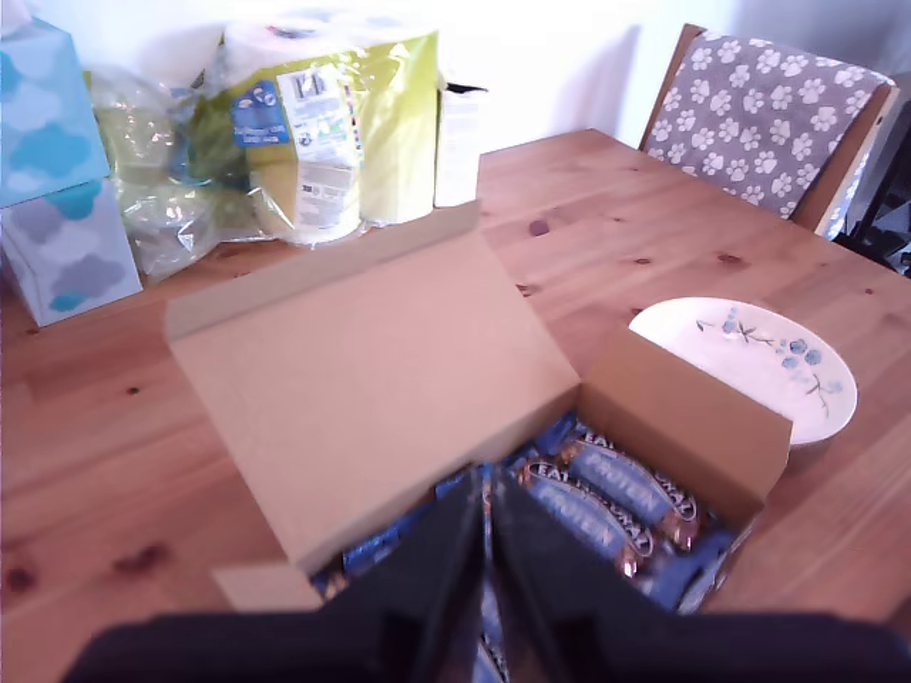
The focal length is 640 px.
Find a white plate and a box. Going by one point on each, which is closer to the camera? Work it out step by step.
White plate: at (745, 345), depth ≈ 55.8 cm
Box: at (51, 152), depth ≈ 45.6 cm
Compare the depths: 45.6 < 55.8
Answer: box
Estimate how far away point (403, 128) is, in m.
0.640
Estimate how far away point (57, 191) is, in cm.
47.0
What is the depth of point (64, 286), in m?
0.509
